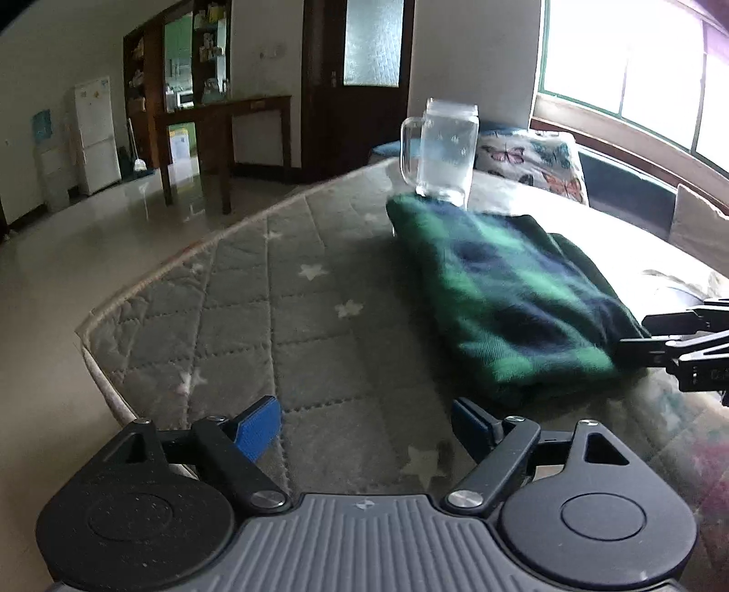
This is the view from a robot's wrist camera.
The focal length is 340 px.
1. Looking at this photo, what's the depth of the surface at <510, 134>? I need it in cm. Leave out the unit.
144
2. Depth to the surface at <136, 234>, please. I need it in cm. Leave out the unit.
202
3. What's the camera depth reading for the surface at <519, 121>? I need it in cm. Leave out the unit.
160
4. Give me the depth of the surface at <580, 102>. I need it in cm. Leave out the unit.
177
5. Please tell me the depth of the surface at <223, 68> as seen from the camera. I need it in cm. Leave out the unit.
234
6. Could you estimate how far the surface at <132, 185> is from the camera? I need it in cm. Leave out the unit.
306
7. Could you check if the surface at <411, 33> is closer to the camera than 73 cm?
No
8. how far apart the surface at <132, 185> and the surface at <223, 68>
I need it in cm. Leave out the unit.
178
